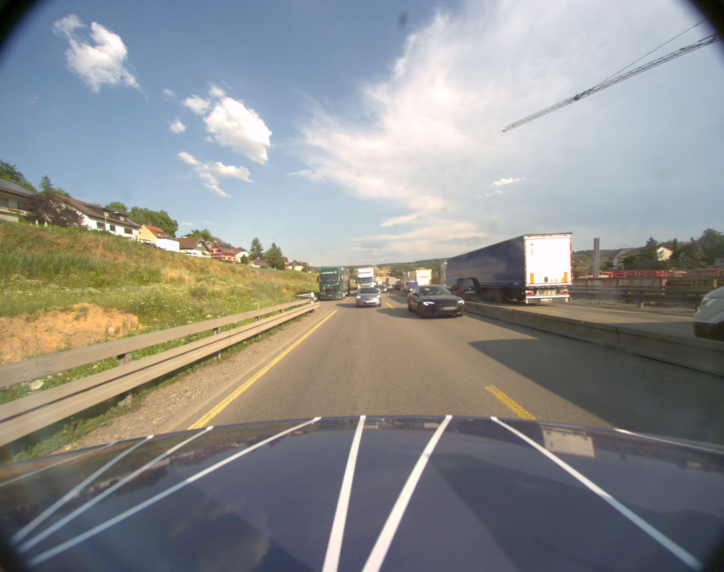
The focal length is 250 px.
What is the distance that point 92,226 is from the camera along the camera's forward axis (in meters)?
44.2

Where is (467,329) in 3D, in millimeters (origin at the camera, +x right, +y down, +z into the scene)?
(3603, 1399, 8834)

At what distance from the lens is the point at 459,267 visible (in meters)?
23.7

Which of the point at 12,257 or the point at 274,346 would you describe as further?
the point at 12,257

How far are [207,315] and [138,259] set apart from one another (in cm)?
2401

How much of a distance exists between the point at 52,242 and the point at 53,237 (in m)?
2.27

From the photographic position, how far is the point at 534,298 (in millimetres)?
13503

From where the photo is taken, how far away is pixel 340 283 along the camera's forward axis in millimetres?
28058

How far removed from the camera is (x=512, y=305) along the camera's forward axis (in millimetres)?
16156

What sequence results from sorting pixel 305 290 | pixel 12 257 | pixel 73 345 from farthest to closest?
pixel 305 290 > pixel 12 257 > pixel 73 345

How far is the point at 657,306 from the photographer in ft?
39.8

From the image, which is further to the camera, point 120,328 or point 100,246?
point 100,246

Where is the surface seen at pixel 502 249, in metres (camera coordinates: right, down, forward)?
(8.88, -2.49, 16.19)

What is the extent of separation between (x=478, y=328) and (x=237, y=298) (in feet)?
47.8

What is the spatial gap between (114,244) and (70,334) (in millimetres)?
26519

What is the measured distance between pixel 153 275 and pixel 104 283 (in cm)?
741

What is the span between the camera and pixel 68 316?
7.58 m

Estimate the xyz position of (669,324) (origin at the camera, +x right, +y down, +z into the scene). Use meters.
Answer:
(10.25, 1.18, 8.51)

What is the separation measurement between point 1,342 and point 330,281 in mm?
22726

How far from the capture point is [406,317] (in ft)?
40.7

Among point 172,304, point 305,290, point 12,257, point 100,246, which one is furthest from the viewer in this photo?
point 305,290

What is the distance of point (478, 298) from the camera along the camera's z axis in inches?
614
